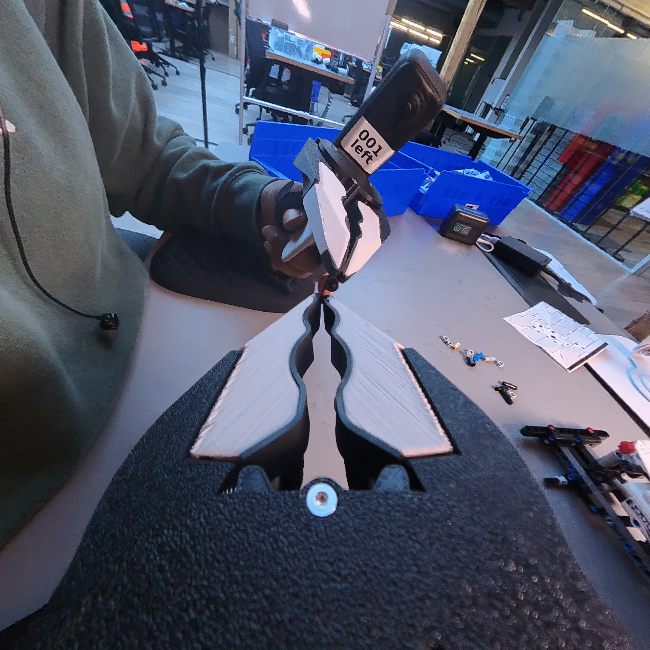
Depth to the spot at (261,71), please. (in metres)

about 2.453 metres

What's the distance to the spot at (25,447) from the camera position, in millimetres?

about 146 millimetres

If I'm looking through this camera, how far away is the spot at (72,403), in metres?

about 0.170 metres

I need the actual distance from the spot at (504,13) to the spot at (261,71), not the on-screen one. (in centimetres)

about 566.2 centimetres

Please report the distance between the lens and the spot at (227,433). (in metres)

about 0.068 metres

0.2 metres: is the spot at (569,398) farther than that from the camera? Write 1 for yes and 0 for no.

1

